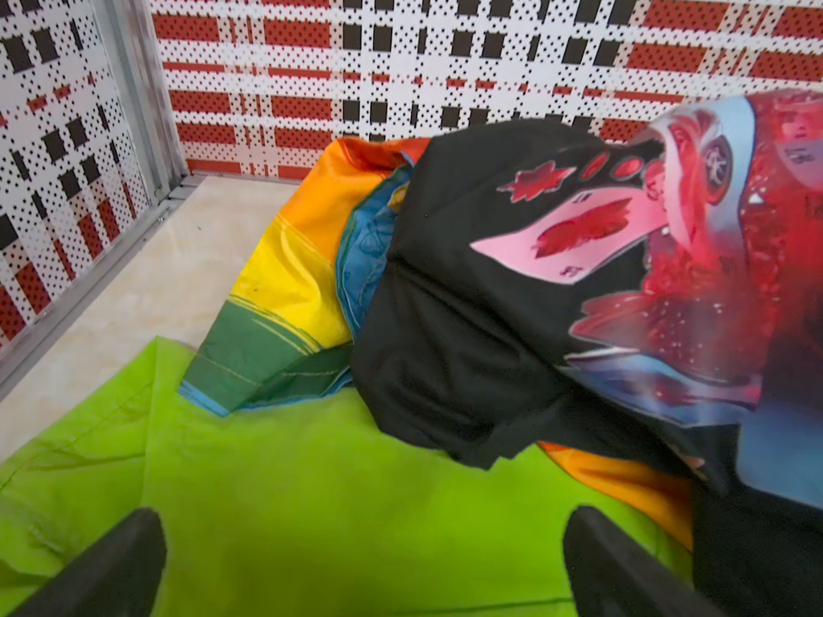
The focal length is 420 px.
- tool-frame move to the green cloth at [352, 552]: Left by 3 millimetres; down by 79 millimetres; forward by 48 millimetres.
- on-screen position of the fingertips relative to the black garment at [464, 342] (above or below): Below.
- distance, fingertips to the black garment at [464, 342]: 92 millimetres.
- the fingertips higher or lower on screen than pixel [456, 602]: Higher.
